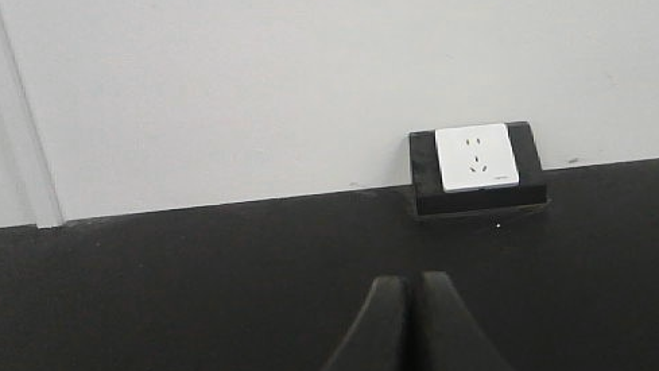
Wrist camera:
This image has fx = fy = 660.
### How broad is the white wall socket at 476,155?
8.5 centimeters

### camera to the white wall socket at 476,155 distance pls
75.7 centimeters

